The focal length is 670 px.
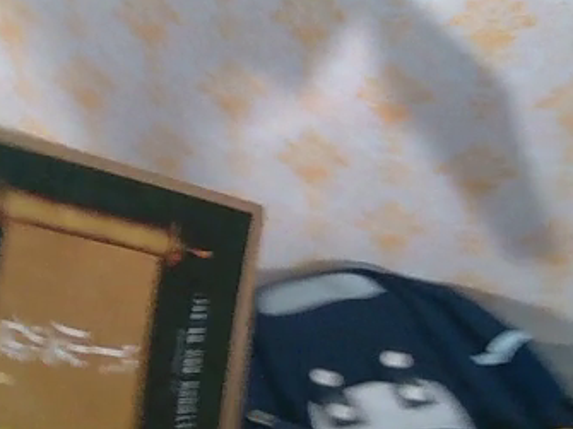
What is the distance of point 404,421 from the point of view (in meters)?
0.480

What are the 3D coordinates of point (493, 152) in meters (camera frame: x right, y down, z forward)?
(0.168, -0.050, 0.545)

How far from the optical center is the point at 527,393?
1.644 feet

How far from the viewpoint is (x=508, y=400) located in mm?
496

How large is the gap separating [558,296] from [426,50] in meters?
0.247

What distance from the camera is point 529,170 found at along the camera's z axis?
1.783ft

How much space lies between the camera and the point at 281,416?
1.575ft

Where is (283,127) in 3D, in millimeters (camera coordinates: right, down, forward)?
(-3, -76, 584)

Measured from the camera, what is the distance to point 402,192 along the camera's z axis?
583mm

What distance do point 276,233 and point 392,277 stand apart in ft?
0.382

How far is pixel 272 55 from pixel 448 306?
264mm

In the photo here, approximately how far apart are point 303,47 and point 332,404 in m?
0.282

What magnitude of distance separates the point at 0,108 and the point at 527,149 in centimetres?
49.3

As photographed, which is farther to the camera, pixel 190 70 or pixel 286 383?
pixel 190 70

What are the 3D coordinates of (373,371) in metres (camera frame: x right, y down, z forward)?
(0.068, 0.122, 0.520)

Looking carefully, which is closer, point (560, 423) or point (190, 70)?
point (560, 423)

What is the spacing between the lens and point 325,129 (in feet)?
1.885

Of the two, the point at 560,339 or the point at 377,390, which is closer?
the point at 377,390

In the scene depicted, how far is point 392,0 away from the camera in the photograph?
509 mm

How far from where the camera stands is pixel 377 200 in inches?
23.34

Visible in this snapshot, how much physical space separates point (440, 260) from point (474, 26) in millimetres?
209
